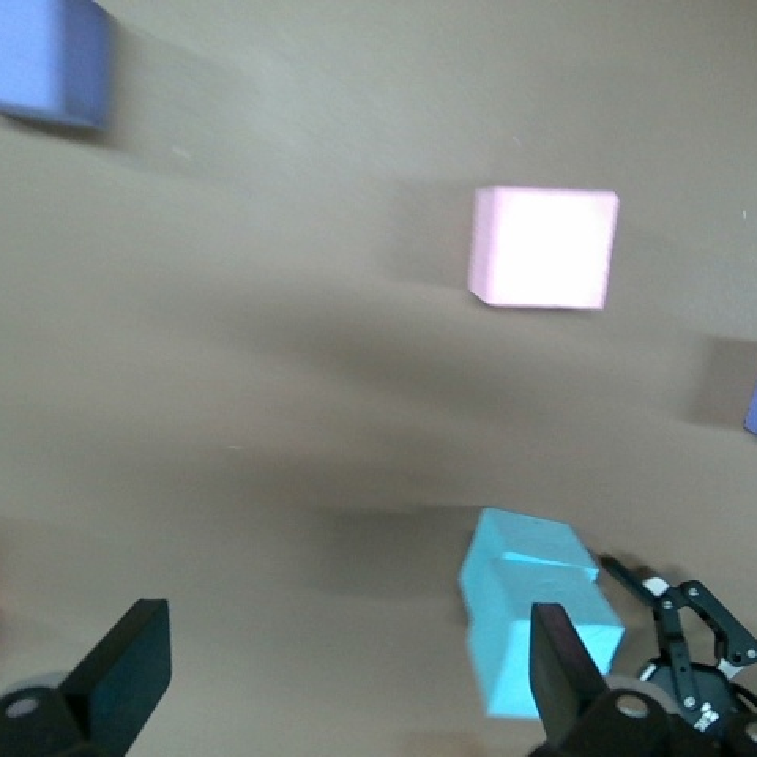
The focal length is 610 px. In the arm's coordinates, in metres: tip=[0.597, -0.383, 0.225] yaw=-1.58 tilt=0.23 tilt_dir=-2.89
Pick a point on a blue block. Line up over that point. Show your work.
Blue block: at (30, 59)
Going straight down, the gripper lands at: (352, 373)
Gap right in the image ~ -0.139 m
Gap up in the image ~ 0.169 m
Image right, in the arm's axes = (cos(yaw), sin(yaw)) = (cos(-1.58), sin(-1.58)) = (-0.009, -1.000)
Image up, in the arm's axes = (-sin(yaw), cos(yaw)) = (1.000, -0.009)
Move = gap right * image right + gap up * image up = -0.139 * (-0.009, -1.000) + 0.169 * (1.000, -0.009) = (0.170, 0.137) m
Target = tip + move = (0.597, -0.383) + (0.170, 0.137) = (0.767, -0.246) m
Distance to move = sqrt(0.170**2 + 0.137**2) = 0.218 m
Already lined up (within 0.02 m)? 0.218 >= 0.02, so no
